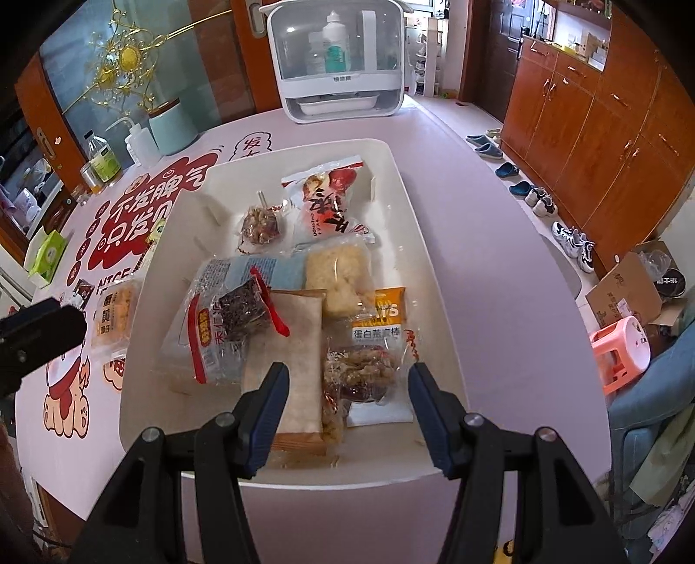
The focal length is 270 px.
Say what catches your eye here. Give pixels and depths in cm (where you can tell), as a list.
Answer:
- pale blue packet [243,269]: 24.0 cm
- beige flat packet [286,360]
- white tray [416,242]: 19.6 cm
- yellow puffed pack [339,273]: 23.3 cm
- white cabinet-like appliance [339,65]
- red-and-white bag [329,200]: 25.0 cm

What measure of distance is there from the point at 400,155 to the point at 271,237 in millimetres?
253

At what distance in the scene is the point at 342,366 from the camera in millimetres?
183

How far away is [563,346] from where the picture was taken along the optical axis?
0.220 m

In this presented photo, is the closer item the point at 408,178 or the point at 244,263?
the point at 244,263

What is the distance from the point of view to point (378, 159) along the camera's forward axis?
0.267m

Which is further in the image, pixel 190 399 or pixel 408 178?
pixel 408 178

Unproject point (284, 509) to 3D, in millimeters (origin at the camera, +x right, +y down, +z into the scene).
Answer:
(-54, 181, 169)

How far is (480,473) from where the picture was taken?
49 millimetres

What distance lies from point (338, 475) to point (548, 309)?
275 millimetres

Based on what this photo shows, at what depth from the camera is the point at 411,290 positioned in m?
0.221

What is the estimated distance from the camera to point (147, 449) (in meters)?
0.052

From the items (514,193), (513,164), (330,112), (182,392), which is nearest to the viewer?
(182,392)

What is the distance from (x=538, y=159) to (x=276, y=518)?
2.082 metres

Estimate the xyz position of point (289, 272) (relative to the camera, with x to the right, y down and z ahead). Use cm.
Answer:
(-5.5, -2.5, 24.4)

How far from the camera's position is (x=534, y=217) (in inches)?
50.03

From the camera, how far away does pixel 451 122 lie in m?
1.863

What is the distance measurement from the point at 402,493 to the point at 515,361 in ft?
0.535
